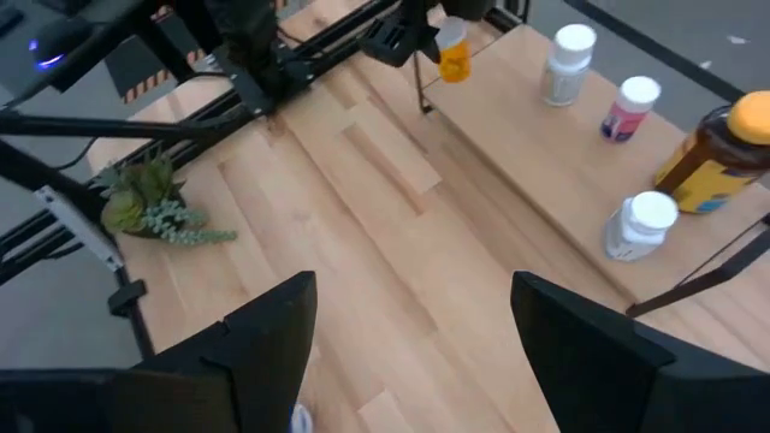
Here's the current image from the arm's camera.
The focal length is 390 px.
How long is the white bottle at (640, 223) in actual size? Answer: 8.6 cm
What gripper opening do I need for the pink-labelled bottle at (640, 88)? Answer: 3.8 cm
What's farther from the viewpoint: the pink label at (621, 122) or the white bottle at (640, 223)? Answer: the pink label
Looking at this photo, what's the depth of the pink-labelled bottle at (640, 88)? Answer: 43.0 cm
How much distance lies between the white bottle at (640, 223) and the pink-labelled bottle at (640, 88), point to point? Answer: 16.9 cm
